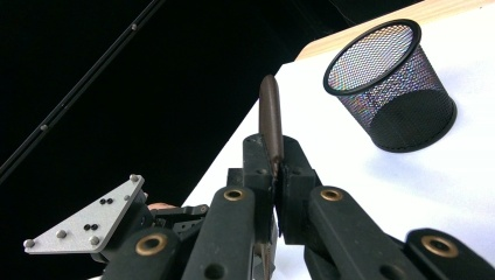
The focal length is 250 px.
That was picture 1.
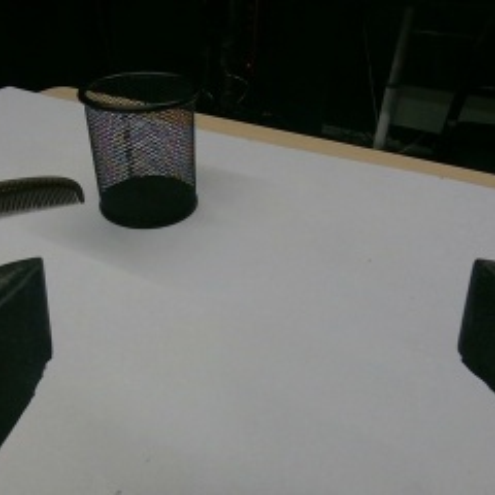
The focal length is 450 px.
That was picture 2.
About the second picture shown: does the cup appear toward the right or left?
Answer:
left
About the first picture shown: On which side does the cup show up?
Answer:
right
